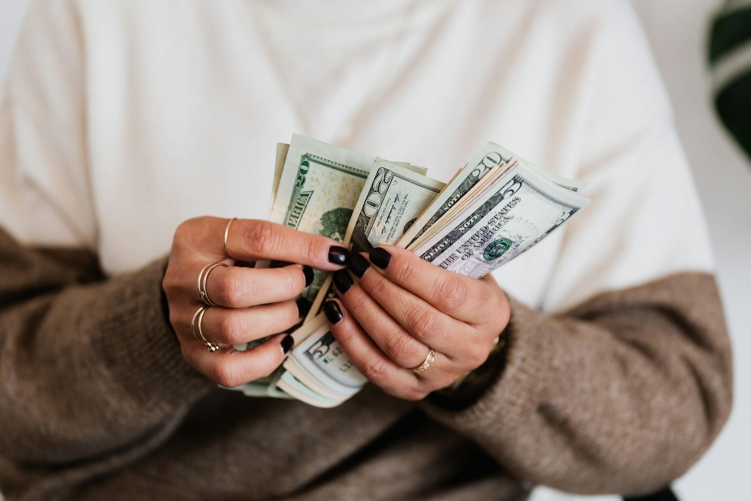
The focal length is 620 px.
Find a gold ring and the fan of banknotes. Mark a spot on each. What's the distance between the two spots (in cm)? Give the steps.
Gold ring: pixel (200, 331), depth: about 31.3 cm
Fan of banknotes: pixel (408, 222), depth: about 30.8 cm
Difference in the image plane: about 11.9 cm
Depth difference = 31.3 - 30.8 = 0.5 cm
Distance = sqrt(difference in the image plane^2 + depth difference^2) = sqrt(11.9^2 + 0.5^2) = 11.9 cm
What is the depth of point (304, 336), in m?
0.33
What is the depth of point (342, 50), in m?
0.45
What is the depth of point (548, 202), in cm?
28.6
